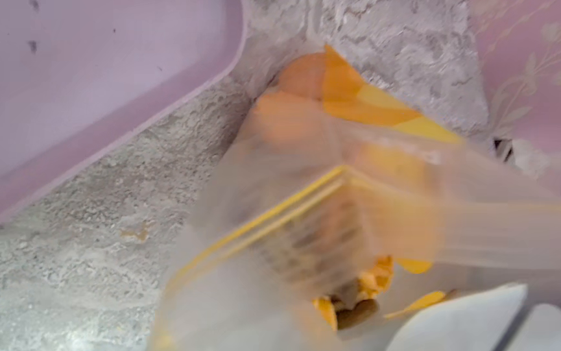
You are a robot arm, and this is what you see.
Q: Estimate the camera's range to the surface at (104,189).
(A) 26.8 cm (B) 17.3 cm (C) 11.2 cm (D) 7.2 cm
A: (B) 17.3 cm
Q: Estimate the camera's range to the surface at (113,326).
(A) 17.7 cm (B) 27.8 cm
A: (A) 17.7 cm
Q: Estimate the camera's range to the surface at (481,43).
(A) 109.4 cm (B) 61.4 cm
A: (B) 61.4 cm
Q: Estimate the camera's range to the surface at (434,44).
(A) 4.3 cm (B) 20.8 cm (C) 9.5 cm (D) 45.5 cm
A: (D) 45.5 cm
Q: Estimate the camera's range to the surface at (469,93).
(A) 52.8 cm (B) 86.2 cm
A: (A) 52.8 cm
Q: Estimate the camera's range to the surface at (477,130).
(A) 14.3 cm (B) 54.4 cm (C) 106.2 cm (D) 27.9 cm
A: (B) 54.4 cm
